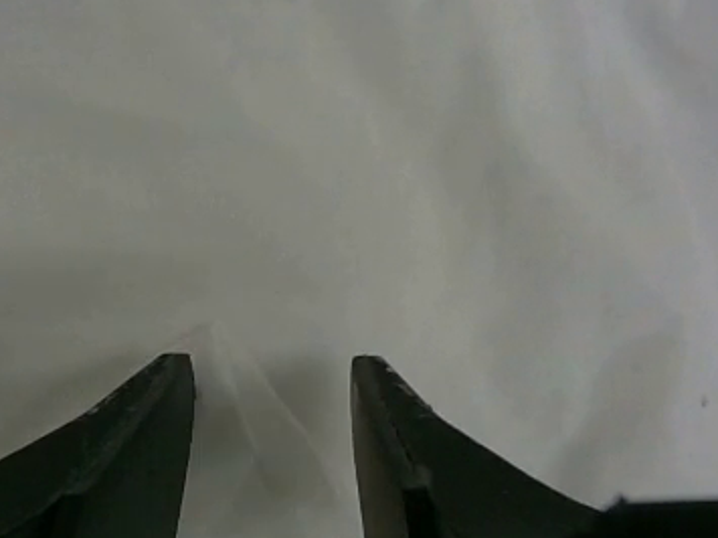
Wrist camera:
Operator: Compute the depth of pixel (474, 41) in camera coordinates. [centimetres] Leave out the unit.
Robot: 17.4
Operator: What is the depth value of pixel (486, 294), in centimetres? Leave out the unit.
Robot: 17.6
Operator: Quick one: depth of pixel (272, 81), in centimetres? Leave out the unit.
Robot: 16.6
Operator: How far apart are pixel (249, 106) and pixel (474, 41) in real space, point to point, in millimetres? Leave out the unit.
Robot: 51
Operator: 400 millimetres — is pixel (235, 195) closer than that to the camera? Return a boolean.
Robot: True
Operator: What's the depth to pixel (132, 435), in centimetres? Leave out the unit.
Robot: 10.3
